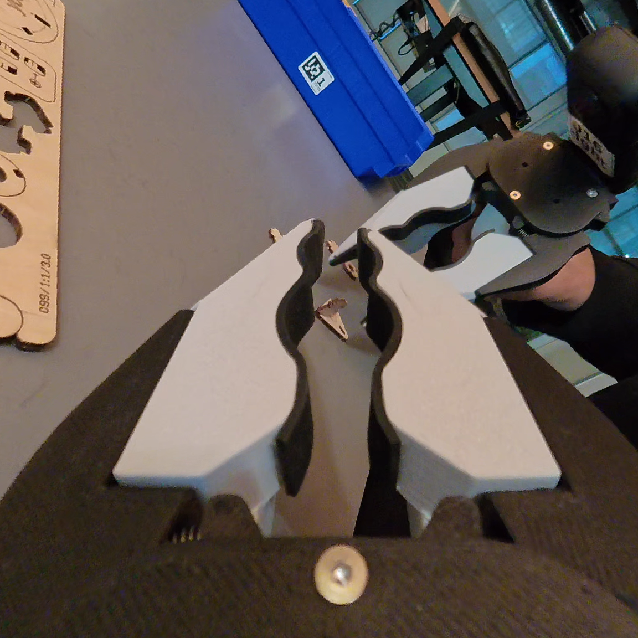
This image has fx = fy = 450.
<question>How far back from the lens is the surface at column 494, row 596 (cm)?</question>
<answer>About 5.1 cm.</answer>
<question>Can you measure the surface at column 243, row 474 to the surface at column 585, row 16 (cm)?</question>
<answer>About 624.5 cm.</answer>
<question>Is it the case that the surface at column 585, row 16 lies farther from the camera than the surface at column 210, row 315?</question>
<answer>Yes.</answer>
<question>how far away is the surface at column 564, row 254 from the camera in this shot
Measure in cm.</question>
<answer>About 23.6 cm.</answer>
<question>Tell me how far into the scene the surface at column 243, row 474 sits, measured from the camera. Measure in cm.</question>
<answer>About 7.0 cm.</answer>
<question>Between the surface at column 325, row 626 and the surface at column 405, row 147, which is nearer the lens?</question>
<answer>The surface at column 325, row 626.</answer>
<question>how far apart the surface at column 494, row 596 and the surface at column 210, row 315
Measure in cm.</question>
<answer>About 6.9 cm.</answer>
